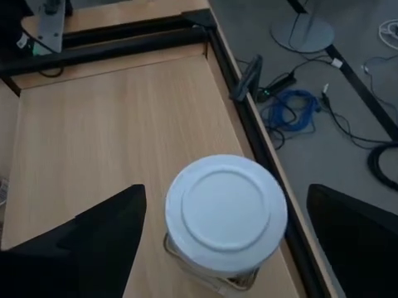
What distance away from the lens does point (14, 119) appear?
450 mm

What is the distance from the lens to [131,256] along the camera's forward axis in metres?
0.09

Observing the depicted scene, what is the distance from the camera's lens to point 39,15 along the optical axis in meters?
0.56

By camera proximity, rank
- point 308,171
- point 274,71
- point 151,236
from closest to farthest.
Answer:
point 151,236 < point 308,171 < point 274,71

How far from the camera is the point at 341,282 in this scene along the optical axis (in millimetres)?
86

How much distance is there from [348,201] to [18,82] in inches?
22.68

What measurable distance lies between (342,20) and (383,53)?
14.83 inches

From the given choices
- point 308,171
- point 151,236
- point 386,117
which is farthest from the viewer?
point 386,117

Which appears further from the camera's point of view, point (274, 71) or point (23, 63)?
point (274, 71)

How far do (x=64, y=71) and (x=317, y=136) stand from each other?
118.0 cm

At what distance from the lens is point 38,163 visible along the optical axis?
0.23 metres

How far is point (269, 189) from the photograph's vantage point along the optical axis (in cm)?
10.1

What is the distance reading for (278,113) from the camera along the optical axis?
138.6 centimetres

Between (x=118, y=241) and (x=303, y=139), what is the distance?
1.36m

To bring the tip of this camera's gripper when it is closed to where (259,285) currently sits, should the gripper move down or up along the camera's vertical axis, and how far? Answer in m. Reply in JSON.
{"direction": "down", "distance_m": 0.072}

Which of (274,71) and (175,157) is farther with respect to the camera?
(274,71)

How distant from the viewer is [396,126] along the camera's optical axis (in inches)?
52.99

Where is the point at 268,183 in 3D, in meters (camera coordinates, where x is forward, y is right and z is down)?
(0.102, 0.027, 0.013)

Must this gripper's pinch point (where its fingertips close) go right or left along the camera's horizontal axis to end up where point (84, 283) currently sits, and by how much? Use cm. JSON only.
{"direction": "left", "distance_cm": 3.8}

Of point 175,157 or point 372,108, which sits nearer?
point 175,157

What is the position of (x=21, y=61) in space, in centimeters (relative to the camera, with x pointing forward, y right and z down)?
(48.6, -31.9, -15.8)

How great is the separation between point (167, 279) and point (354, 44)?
195.0cm

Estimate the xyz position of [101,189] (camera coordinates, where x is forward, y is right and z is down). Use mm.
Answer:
(221, -79, 33)

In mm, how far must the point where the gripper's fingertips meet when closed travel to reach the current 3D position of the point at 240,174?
11

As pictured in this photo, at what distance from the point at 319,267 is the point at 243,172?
25.2cm

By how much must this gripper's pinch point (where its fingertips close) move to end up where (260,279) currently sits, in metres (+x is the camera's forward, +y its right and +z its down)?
(0.072, 0.030, 0.070)

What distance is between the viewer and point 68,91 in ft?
0.91
